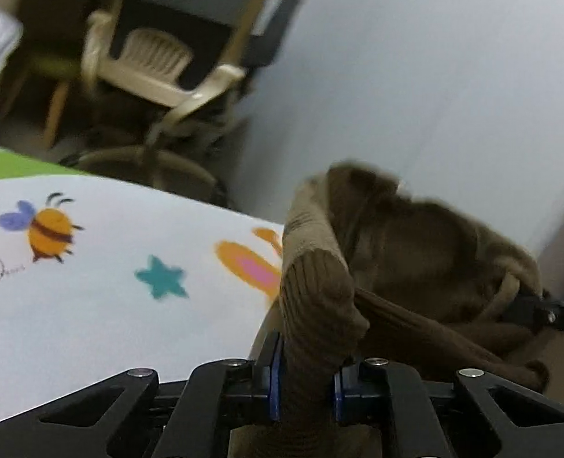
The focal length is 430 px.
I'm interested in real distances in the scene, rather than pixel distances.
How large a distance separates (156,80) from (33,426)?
1.165 m

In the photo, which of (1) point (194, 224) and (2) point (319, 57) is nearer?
(1) point (194, 224)

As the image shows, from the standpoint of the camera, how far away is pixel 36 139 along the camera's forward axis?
1421mm

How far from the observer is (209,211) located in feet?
1.487

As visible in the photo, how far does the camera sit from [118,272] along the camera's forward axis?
330mm

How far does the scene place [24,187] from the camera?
33.6cm

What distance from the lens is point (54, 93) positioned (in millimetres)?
1430

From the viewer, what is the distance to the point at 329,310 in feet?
0.346

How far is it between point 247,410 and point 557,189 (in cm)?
85.9

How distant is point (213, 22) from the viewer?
128.7 cm

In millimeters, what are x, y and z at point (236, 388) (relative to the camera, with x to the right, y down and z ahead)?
(-11, 37, 96)

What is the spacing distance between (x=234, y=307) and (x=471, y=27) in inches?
36.36

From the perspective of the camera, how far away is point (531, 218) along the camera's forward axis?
782 mm

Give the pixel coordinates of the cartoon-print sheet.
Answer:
[12, 320]

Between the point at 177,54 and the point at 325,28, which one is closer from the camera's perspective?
the point at 177,54

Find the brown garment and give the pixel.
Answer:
[423, 256]

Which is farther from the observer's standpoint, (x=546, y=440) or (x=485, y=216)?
(x=485, y=216)

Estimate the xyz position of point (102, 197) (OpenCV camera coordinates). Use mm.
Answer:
(-170, -30, 385)

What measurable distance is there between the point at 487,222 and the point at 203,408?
0.912m
